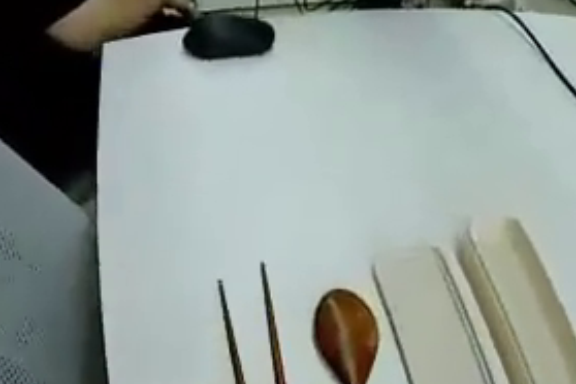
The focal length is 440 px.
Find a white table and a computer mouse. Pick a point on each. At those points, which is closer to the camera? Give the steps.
White table: pixel (391, 155), depth ≈ 35.9 cm
Computer mouse: pixel (230, 36), depth ≈ 44.5 cm
Comparison: 35.9 < 44.5
Closer to the camera: white table
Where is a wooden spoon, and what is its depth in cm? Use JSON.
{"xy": [345, 337], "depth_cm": 25.2}
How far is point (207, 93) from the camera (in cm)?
41.7
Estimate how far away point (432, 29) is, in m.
0.50
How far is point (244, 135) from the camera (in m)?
0.38
